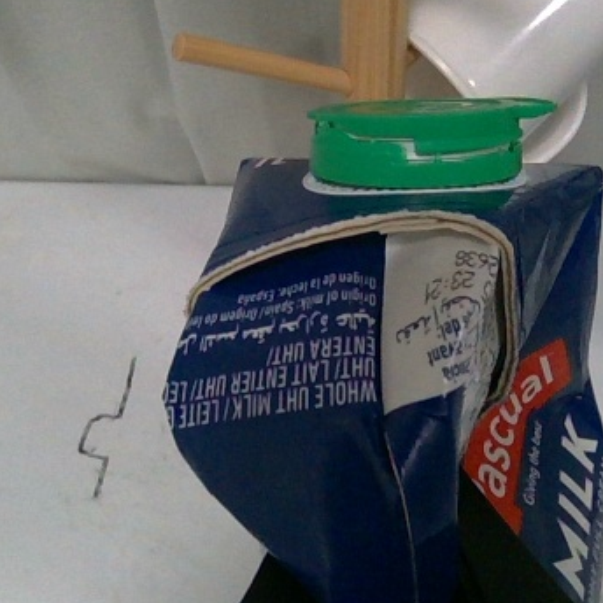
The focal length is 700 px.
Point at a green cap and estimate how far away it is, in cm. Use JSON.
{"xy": [416, 141], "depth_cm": 8.5}
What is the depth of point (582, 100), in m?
0.276
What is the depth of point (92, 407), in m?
0.320
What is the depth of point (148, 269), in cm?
38.3
